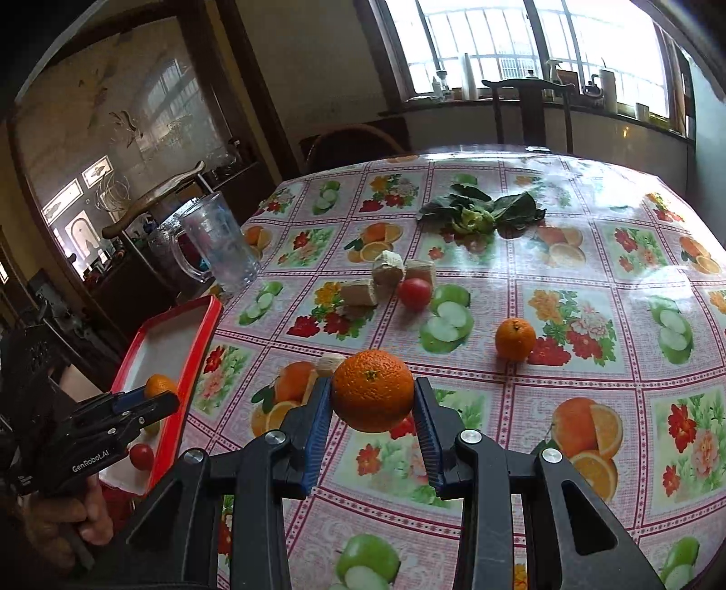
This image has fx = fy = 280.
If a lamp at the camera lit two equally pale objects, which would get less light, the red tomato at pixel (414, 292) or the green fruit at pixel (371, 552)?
The red tomato
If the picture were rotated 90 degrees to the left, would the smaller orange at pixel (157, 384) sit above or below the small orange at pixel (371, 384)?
Below
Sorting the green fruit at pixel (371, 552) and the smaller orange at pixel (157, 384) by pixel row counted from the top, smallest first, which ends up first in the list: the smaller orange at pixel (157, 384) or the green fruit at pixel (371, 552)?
The smaller orange
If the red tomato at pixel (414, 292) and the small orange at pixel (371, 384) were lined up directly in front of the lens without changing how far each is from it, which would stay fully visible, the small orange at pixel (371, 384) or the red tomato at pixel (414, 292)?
The small orange
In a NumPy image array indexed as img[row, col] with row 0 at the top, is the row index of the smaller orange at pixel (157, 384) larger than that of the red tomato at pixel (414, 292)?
Yes
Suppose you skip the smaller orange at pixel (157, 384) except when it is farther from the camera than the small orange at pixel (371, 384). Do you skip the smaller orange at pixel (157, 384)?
No
